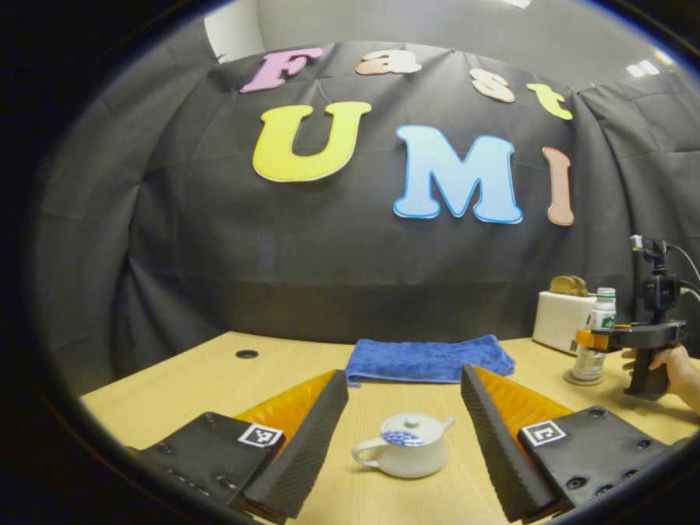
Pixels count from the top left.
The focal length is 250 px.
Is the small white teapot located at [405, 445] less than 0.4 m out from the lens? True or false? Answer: True
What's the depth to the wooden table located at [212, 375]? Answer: 0.412 m
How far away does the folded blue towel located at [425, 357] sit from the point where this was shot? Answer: 0.470 m
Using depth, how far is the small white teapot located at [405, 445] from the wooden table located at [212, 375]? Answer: 0.427 m
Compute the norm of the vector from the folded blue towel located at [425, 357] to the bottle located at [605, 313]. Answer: 0.380 m
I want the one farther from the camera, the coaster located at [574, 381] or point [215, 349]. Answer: Point [215, 349]
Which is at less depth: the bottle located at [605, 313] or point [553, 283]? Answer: The bottle located at [605, 313]
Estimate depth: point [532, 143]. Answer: 0.573 m
